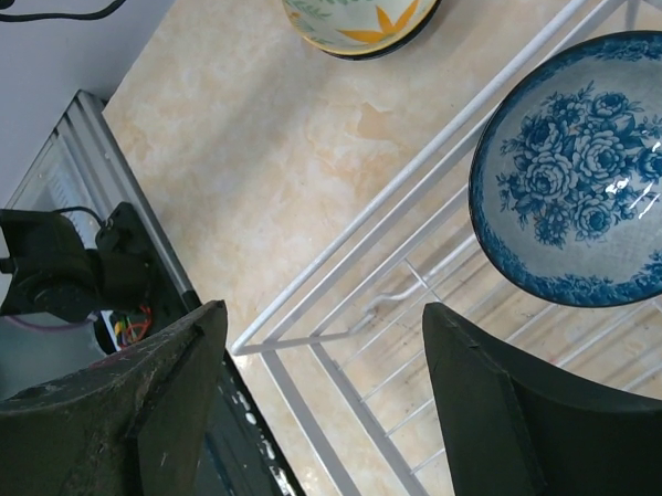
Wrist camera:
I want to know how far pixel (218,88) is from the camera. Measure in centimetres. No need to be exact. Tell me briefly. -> Relative to the camera, pixel (218,88) sits at a depth of 46cm.
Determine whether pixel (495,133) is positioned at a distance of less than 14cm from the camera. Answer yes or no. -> no
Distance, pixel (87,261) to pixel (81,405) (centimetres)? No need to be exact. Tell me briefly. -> The real-world distance between pixel (87,261) and pixel (81,405) is approximately 38cm.
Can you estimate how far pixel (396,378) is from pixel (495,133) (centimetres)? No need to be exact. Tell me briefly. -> The actual distance between pixel (495,133) and pixel (396,378) is close to 20cm.
